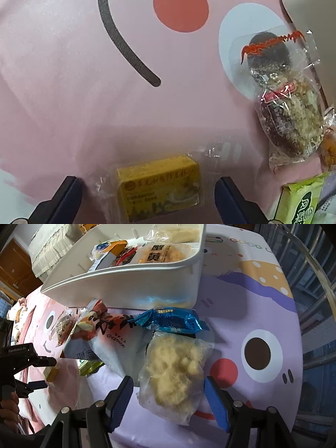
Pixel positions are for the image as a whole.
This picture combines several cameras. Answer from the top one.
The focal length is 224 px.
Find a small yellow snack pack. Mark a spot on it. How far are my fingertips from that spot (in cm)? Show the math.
Where the fingertips would meet: at (145, 181), depth: about 13.1 cm
Small yellow snack pack: at (159, 192), depth: about 10.3 cm
Forward = object depth - fingertip depth = 10.3 - 13.1 = -2.8 cm
Right of the fingertips: about 0.6 cm
Down from the fingertips: about -0.1 cm
Straight-line distance = sqrt(forward^2 + right^2 + down^2) = sqrt((-2.8)^2 + 0.6^2 + (-0.1)^2) = 2.9 cm
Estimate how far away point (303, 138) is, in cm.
10.2
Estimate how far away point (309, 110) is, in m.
0.098
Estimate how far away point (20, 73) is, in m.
0.101
